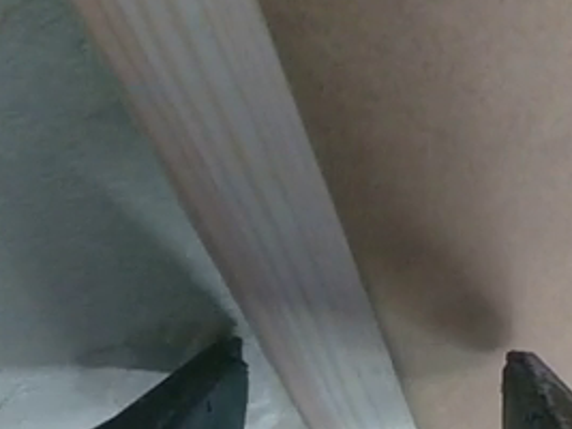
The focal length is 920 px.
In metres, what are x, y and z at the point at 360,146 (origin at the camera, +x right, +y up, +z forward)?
(0.010, 0.009, 0.121)

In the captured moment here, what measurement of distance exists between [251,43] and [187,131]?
0.044ft

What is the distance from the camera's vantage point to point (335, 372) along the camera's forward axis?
0.145 metres

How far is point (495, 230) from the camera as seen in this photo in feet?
0.454

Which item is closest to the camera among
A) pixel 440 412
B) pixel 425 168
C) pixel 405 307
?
pixel 425 168

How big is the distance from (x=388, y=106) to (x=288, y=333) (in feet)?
0.127

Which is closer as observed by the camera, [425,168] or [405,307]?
[425,168]

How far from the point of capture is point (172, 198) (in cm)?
12.5

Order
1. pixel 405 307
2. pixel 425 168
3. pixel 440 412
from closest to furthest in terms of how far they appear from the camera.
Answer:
pixel 425 168 < pixel 405 307 < pixel 440 412

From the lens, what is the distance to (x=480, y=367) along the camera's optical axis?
165 millimetres

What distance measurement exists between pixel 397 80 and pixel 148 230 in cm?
3.9

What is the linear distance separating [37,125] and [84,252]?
2.2 centimetres

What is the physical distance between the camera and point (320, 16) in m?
0.106

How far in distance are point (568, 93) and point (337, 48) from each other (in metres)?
0.035

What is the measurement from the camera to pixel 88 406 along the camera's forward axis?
0.150 m

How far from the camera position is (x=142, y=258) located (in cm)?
13.1

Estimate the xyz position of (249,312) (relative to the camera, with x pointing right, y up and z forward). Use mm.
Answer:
(-5, -14, 133)

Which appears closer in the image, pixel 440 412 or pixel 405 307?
pixel 405 307

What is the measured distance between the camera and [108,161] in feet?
0.386

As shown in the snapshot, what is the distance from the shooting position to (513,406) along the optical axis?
5.03 inches

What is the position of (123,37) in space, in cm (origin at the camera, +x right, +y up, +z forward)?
(-1.6, 1.8, 9.8)

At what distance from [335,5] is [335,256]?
0.122 feet
